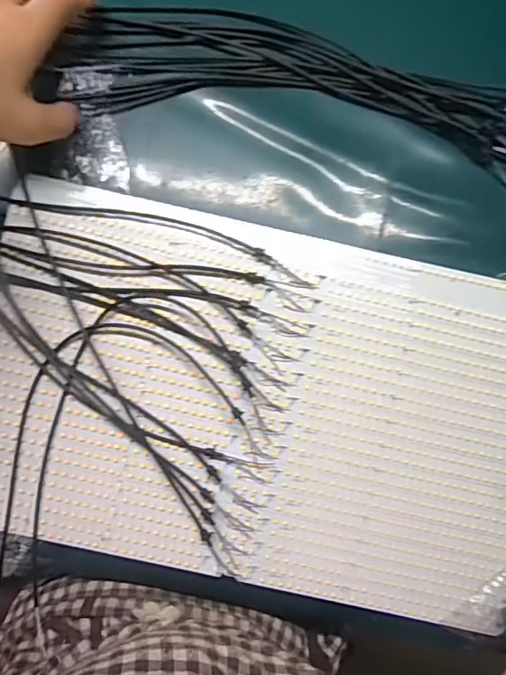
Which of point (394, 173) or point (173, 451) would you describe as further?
point (394, 173)

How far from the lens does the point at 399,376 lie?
368mm

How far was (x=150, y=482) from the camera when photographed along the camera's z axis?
356mm

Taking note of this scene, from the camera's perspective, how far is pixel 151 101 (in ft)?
1.304

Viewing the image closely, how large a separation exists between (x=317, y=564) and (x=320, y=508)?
0.041 m

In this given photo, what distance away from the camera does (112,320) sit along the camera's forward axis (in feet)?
1.191

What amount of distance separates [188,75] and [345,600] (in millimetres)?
400

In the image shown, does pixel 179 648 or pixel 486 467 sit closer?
pixel 179 648

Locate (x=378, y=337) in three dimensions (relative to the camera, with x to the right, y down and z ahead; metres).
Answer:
(0.091, 0.002, 0.369)

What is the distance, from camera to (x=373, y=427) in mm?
364

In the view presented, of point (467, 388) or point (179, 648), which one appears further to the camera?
point (467, 388)

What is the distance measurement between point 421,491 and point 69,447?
0.840ft

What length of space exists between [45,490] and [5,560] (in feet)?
0.205

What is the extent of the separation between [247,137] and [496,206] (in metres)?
0.196

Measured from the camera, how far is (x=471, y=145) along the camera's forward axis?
397mm

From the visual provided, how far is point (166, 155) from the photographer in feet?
1.307

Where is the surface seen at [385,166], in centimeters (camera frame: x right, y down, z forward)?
(10.0, -12.6, 40.1)

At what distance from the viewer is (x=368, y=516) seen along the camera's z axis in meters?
0.357

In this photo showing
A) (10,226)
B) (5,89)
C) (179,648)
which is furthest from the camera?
(10,226)

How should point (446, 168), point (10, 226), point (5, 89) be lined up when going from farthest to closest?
point (446, 168)
point (10, 226)
point (5, 89)

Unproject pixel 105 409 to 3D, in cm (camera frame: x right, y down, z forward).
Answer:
(-10.3, 5.2, 35.3)

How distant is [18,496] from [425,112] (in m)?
0.409

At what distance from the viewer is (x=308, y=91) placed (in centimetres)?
40.4
